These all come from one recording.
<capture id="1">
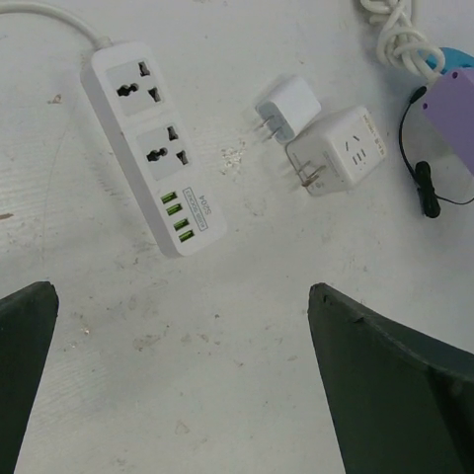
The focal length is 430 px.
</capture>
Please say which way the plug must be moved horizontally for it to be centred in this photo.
left
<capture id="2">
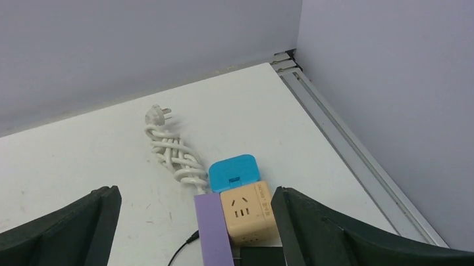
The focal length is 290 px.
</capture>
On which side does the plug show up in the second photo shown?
left
